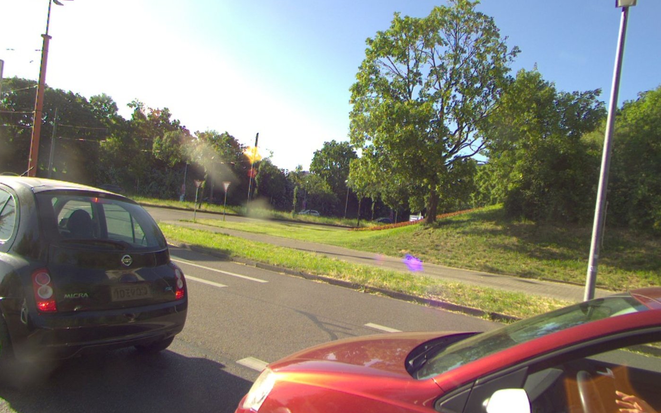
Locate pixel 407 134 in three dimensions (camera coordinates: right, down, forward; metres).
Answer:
(3.14, -2.86, 19.65)

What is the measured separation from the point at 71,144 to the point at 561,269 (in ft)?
207

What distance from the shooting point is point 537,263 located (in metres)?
17.2

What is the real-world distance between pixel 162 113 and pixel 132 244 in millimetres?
79159

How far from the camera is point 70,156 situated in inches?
2486

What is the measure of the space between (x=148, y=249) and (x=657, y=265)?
1719 centimetres

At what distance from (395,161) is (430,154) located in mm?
3313

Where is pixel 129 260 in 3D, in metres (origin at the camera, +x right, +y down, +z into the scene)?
(-1.67, 0.44, 3.84)

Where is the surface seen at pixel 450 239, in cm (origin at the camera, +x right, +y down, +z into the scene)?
(542, 143, 2153)

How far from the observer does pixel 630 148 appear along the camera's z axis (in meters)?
19.4

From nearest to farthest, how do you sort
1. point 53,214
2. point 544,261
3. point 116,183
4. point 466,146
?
point 53,214
point 544,261
point 466,146
point 116,183

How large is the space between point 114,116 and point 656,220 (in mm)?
74811

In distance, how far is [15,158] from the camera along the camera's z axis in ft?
200

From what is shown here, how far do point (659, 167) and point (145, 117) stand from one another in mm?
70570

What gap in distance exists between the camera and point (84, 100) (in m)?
71.2

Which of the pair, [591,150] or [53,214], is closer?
[53,214]

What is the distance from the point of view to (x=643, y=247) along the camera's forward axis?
17.5 metres

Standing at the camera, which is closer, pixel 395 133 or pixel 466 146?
pixel 395 133

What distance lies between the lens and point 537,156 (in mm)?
20619

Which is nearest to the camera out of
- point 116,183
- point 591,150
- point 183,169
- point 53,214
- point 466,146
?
point 53,214

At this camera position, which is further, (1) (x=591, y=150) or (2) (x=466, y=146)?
(2) (x=466, y=146)

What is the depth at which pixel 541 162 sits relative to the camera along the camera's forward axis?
900 inches

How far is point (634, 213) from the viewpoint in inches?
727
